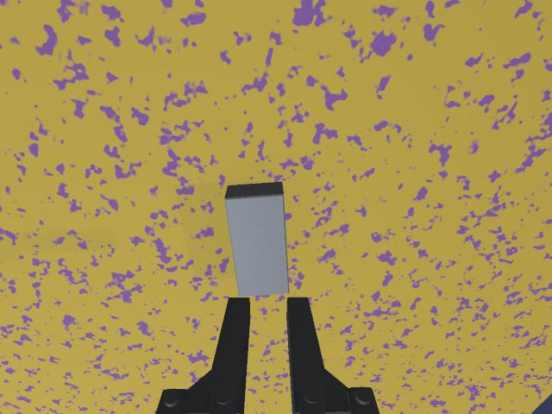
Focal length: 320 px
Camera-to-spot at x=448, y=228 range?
192 millimeters
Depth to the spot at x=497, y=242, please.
197 millimeters
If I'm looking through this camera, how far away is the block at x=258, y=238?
170 millimeters
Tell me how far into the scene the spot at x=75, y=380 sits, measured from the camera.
240 millimeters
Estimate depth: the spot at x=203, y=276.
202 millimeters
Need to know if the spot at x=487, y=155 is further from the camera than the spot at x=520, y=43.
yes
